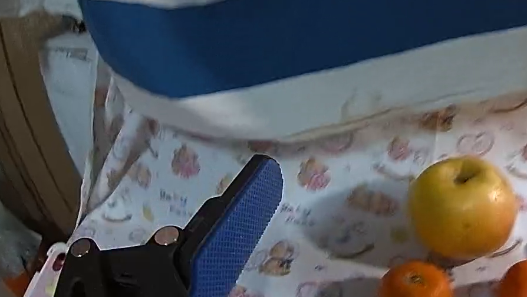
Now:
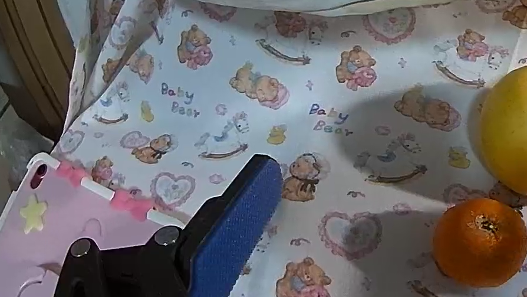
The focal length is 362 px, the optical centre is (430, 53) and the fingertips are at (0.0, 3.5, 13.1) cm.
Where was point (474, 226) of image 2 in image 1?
[405, 280]
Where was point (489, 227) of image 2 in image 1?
[416, 279]
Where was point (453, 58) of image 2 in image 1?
[386, 160]
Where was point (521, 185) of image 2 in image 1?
[447, 251]
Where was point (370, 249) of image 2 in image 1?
out of view
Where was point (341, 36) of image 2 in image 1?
[298, 150]
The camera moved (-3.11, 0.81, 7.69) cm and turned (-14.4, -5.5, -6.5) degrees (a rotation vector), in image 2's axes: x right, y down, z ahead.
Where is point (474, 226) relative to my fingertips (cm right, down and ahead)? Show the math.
Same point in image 1: (405, 280)
Lens distortion: too large to triangulate
Estimated depth: about 16.3 cm
Right of the camera: about 2.1 cm
Down from the camera: about 8.5 cm
From the fingertips = (right, down, depth) - fingertips = (2.1, 8.5, 16.3) - (0.0, 3.5, 13.1) = (2.1, 5.0, 3.2) cm
Would closing now pinch that exact spot? no
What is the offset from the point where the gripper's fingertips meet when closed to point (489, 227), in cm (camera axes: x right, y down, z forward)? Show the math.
Same point in image 1: (416, 279)
Lens distortion: too large to triangulate
Estimated depth: about 16.3 cm
Right of the camera: about 2.9 cm
Down from the camera: about 8.6 cm
From the fingertips = (right, down, depth) - fingertips = (2.9, 8.6, 16.3) - (0.0, 3.5, 13.1) = (2.9, 5.1, 3.2) cm
Would closing now pinch that exact spot? no
